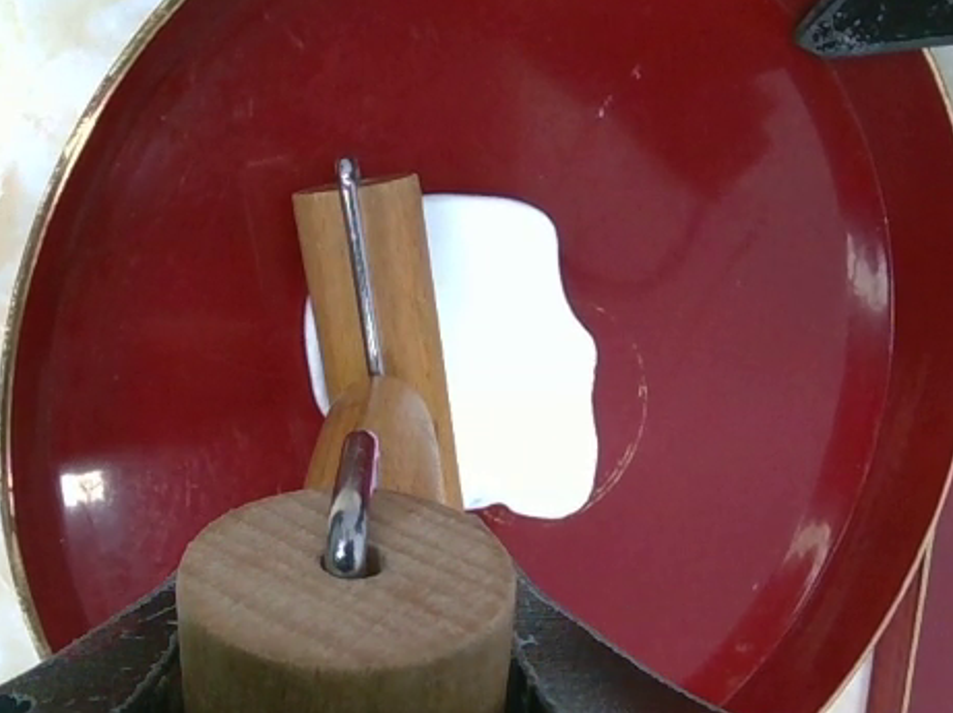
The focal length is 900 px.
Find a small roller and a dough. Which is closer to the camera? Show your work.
Small roller: pixel (364, 284), depth ≈ 20.9 cm
Dough: pixel (521, 356), depth ≈ 25.1 cm
Comparison: 20.9 < 25.1
Answer: small roller
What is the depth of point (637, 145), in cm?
25.6
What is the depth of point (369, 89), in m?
0.224
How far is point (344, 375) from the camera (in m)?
0.213
